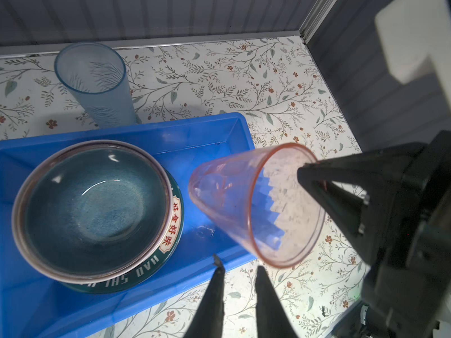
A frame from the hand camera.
If you cut the picture in two and binned the half with the blue tumbler, which half, left or right, did you bin?
left
After a horizontal flip of this frame, like a selfie preview, where would the blue tumbler appear: left or right?
right
To keep a napkin apart from the dark-blue bowl at [90, 220], which side of the photo, left or right, should it be placed on?
right
